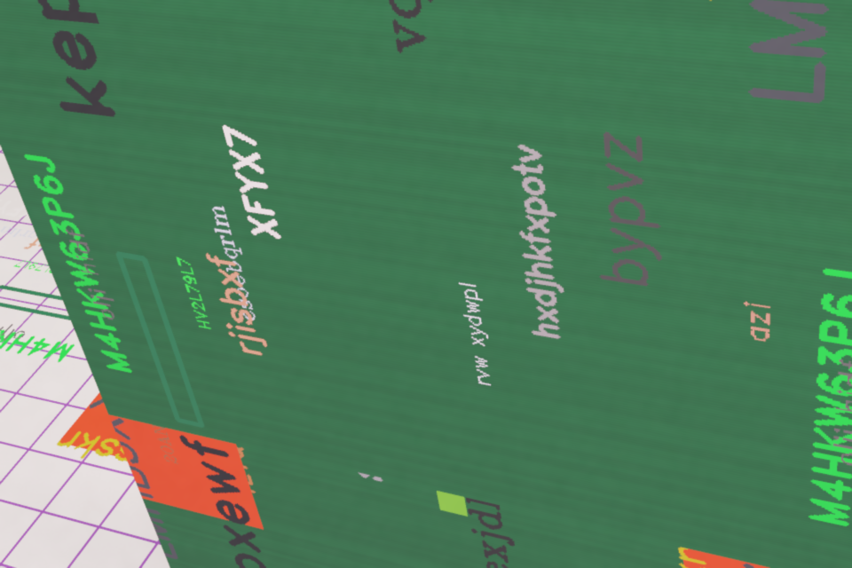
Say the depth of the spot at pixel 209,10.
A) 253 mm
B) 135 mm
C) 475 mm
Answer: A)
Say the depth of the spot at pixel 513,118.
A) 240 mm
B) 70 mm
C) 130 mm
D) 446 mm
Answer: A)
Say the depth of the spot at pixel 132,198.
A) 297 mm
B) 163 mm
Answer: A)
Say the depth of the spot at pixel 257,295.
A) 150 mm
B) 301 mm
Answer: B)
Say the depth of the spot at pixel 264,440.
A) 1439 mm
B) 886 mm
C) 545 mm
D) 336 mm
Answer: D)
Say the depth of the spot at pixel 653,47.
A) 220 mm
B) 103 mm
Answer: A)
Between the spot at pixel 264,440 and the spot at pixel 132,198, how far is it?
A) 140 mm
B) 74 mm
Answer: B)
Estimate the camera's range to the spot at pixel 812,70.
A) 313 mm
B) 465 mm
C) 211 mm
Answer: C)
